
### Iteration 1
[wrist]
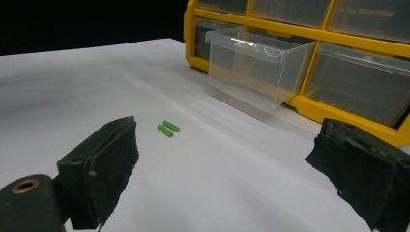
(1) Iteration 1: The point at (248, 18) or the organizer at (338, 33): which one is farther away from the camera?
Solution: The point at (248, 18).

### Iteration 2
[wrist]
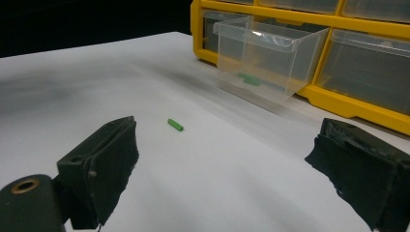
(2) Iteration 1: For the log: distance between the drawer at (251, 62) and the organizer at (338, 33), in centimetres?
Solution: About 11.6 cm.
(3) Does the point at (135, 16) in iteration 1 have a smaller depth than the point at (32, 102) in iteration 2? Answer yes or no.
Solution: No.
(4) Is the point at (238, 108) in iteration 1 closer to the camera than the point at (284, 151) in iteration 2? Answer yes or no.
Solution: No.
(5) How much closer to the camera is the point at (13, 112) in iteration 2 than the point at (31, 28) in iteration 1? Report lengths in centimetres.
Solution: 21.1 cm.
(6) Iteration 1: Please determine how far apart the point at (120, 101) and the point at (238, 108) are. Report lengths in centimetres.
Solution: About 18.1 cm.
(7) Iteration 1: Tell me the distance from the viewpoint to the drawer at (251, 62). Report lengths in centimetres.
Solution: About 26.4 cm.
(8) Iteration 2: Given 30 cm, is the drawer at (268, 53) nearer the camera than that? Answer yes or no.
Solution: Yes.
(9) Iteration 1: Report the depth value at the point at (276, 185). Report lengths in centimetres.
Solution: About 20.1 cm.
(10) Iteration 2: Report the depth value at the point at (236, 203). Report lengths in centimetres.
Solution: About 17.3 cm.
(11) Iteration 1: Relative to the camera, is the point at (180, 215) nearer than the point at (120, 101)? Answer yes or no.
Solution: Yes.
